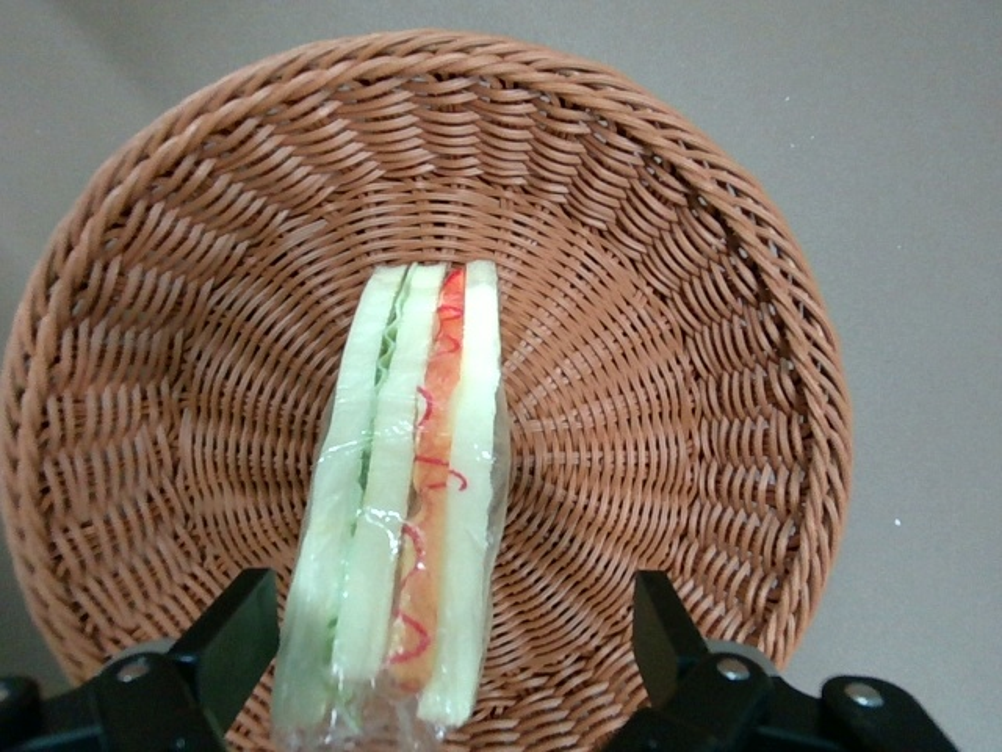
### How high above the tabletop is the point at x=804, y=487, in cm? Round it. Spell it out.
five centimetres

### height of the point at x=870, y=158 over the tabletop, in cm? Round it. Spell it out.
zero centimetres

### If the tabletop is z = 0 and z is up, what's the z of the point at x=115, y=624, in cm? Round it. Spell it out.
four centimetres

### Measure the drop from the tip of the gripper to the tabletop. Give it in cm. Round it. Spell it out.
ten centimetres

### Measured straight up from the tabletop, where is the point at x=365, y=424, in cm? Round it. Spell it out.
eight centimetres

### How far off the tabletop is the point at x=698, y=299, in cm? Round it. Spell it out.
three centimetres

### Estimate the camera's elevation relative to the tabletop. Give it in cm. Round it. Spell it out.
twenty-six centimetres

